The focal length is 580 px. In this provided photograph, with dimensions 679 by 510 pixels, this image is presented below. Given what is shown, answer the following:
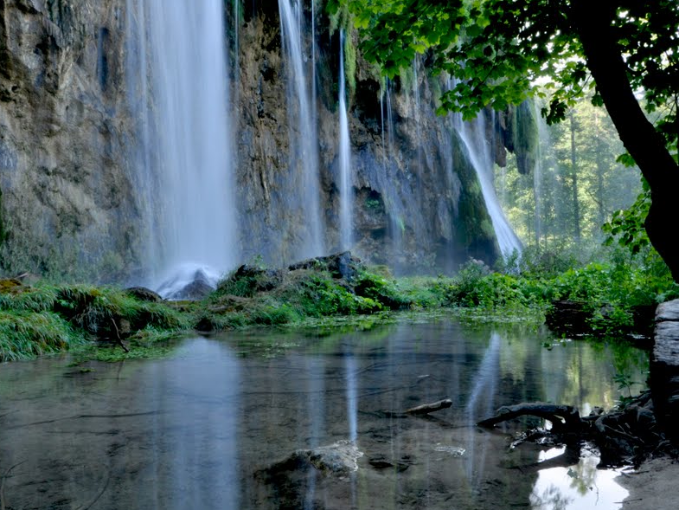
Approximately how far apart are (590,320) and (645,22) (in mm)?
4769

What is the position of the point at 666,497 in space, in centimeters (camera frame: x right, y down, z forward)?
(117, 87, 210)

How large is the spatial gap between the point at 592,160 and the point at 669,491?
180 feet

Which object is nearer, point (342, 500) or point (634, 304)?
point (342, 500)

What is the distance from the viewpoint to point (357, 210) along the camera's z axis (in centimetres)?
2545

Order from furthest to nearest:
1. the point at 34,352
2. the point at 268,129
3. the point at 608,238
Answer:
the point at 268,129
the point at 34,352
the point at 608,238

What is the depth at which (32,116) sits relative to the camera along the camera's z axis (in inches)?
525

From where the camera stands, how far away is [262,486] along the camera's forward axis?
236 centimetres

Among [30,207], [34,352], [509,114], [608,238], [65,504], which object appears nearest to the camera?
[65,504]

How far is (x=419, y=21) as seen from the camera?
4.46 m

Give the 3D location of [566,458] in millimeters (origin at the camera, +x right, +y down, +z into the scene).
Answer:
(1031, 925, 2656)

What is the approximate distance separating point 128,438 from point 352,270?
11.2m

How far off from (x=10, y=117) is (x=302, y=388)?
1179cm

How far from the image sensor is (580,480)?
2.39 m

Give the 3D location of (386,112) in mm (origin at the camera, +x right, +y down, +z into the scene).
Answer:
(2135, -6531, 26331)

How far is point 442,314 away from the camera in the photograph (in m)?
12.2

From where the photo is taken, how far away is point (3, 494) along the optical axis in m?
2.27

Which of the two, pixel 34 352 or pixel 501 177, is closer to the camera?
pixel 34 352

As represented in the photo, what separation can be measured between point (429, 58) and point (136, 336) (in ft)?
77.8

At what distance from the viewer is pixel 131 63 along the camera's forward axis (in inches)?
628

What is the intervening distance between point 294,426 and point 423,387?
1410mm

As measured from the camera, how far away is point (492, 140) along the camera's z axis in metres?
34.7

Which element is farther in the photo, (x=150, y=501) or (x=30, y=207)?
(x=30, y=207)
